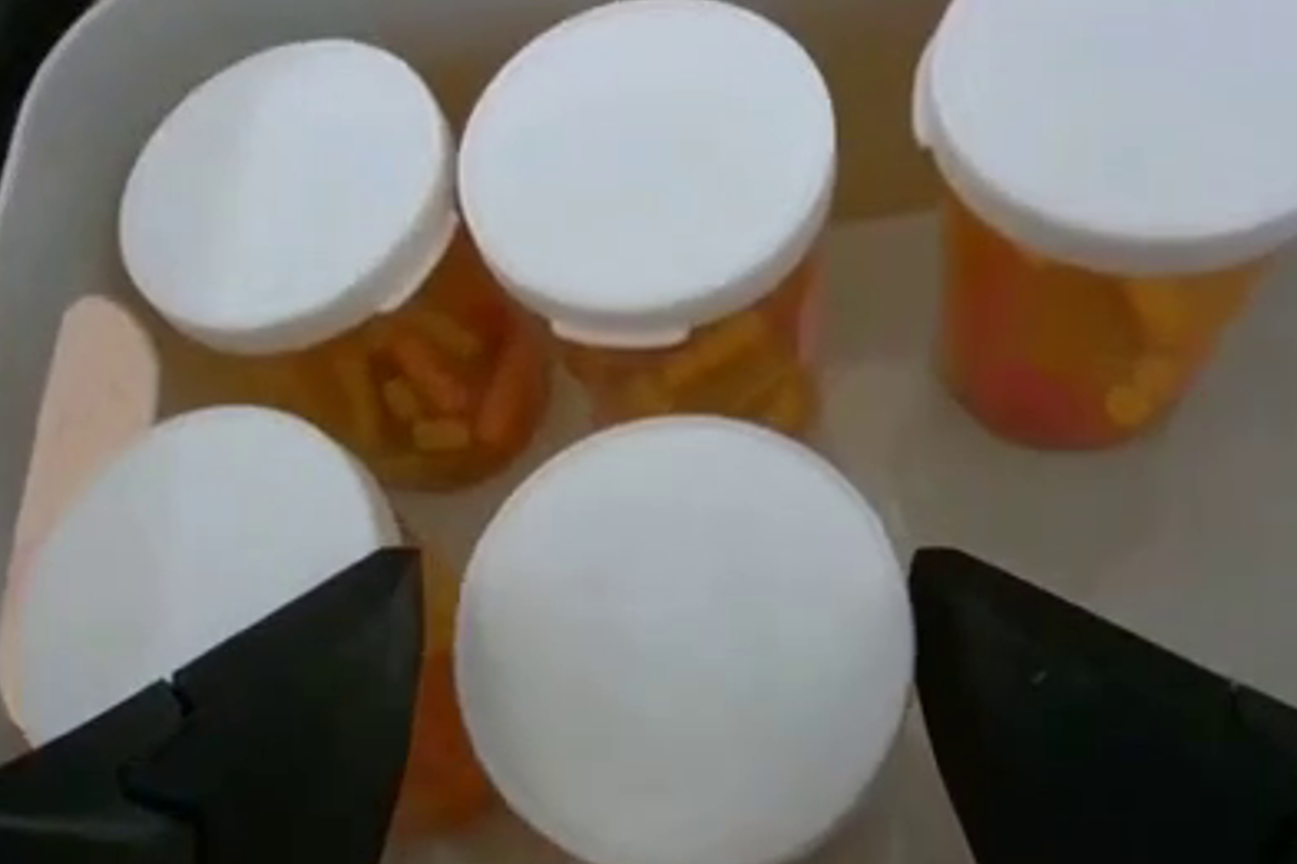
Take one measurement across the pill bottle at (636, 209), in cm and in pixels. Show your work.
Real size ≈ 4.4 cm
Opposite edges: (465, 200), (825, 219)
Size in the image = √((825 − 465)² + (219 − 200)²) = 361 px
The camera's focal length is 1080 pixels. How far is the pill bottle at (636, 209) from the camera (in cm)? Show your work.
Depth = focal length × real size ÷ size in the image = 1080 × 4.4 ÷ 361 = 13.2 cm
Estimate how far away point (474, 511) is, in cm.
18.3
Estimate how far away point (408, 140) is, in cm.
13.7
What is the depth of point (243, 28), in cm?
14.6
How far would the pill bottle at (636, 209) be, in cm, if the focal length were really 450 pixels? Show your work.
Depth = focal length × real size ÷ size in the image = 450 × 4.4 ÷ 361 = 5.5 cm
